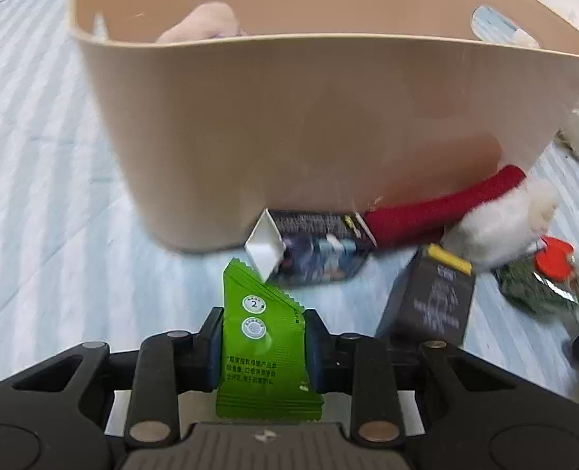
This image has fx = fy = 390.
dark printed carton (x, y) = [311, 243]
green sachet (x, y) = [261, 344]
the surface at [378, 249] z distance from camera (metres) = 0.191
